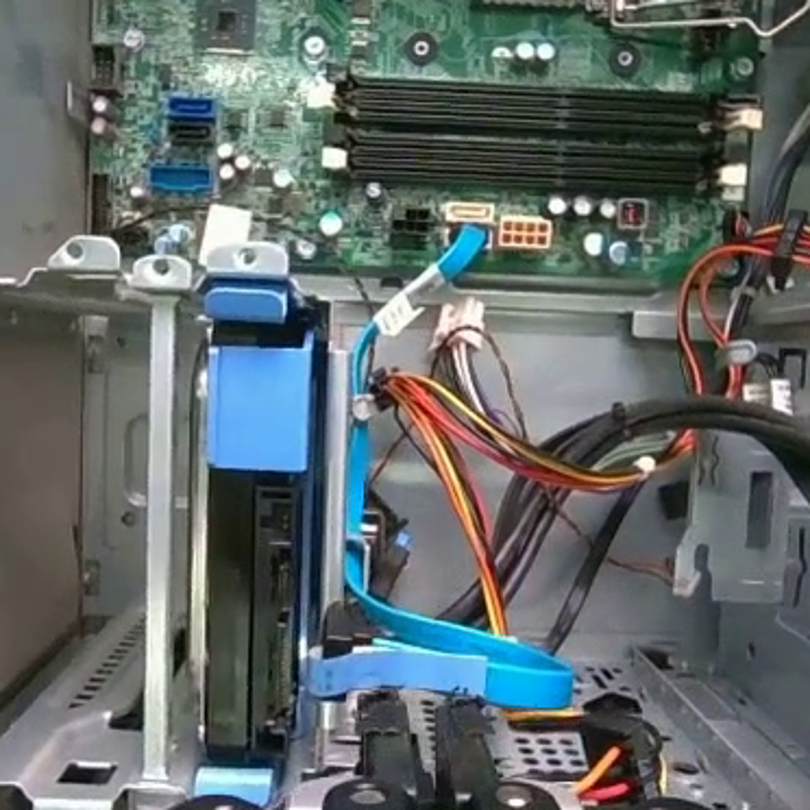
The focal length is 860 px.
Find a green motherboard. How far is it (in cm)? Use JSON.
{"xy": [371, 68], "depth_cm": 31.8}
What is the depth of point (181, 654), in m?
0.198
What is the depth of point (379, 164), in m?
0.314
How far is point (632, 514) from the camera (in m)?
0.346
